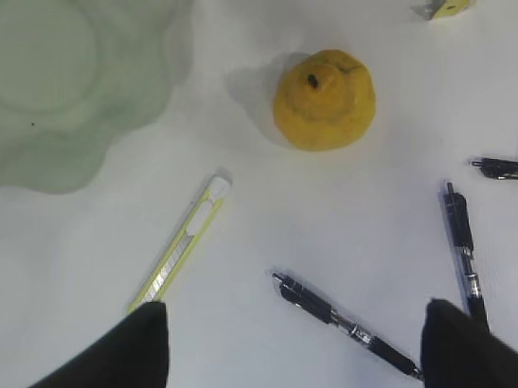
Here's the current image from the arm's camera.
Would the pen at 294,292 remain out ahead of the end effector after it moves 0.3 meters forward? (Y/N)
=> N.
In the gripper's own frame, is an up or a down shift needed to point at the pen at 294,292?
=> Down.
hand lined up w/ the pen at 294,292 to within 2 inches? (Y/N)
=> N.
